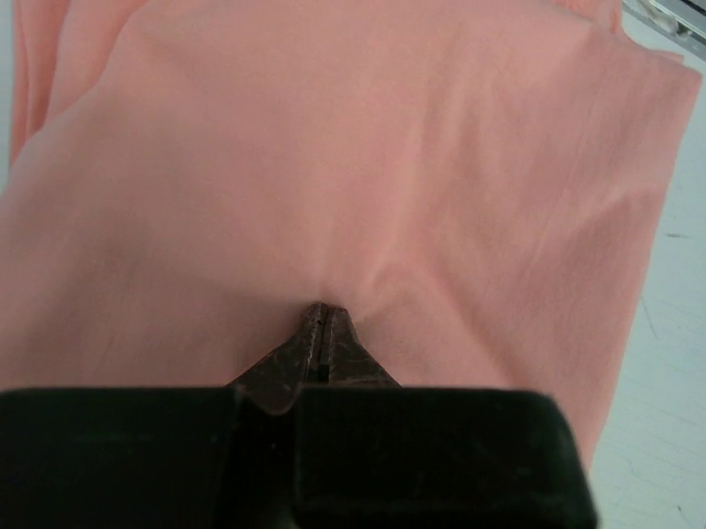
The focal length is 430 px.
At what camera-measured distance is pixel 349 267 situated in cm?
15.2

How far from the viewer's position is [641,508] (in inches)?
7.73

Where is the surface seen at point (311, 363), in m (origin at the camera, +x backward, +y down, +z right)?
(-0.094, 0.020, -0.007)

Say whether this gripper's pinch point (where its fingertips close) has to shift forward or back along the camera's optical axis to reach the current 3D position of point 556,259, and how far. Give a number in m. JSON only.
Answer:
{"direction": "forward", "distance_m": 0.024}

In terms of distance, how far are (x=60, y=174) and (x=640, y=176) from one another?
220 millimetres

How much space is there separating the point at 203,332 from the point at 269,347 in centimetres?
2.2

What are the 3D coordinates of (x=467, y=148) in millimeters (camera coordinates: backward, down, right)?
(-167, -47, 47)

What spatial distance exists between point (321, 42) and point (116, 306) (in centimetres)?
11.4

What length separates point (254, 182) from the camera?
0.146 metres

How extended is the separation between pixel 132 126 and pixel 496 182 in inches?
5.20

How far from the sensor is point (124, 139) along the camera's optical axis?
0.138 metres

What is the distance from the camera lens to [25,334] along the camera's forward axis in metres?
0.128

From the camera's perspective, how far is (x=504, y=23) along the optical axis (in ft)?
0.548

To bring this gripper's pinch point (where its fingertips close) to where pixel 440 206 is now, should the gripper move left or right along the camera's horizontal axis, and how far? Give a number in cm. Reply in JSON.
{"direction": "right", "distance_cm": 4.2}

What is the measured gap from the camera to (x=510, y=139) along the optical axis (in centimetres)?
17.1

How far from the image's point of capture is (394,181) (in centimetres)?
16.0

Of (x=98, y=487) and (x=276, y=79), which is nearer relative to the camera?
(x=98, y=487)

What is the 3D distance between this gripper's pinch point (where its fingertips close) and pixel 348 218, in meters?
0.035

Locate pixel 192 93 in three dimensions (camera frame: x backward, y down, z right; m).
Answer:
(-0.144, -0.059, -0.051)

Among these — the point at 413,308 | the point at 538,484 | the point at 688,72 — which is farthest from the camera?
the point at 688,72

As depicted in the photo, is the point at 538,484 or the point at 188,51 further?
the point at 188,51

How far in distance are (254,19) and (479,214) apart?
4.22 inches

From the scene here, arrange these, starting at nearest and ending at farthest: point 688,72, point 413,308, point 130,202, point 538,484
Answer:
point 538,484 → point 130,202 → point 413,308 → point 688,72

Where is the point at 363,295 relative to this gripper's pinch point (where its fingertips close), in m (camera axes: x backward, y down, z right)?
(-0.004, -0.007, 0.012)

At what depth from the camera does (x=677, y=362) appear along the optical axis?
199 millimetres

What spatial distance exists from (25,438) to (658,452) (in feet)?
0.810

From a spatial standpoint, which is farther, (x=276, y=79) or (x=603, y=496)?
(x=603, y=496)
